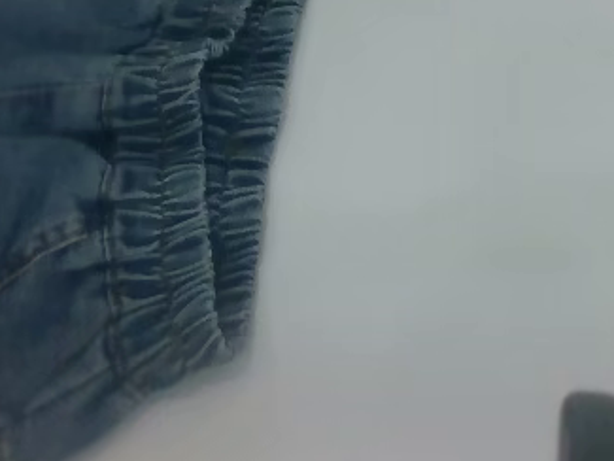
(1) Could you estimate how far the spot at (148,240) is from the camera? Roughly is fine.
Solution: ~46 cm
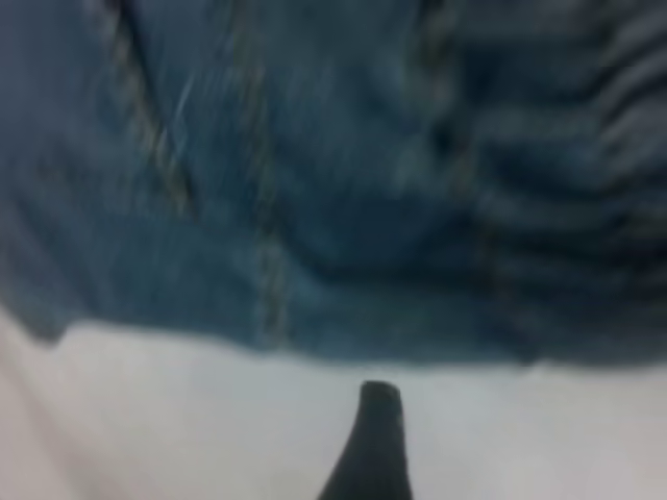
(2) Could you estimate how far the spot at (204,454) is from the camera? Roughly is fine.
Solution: ~32 cm
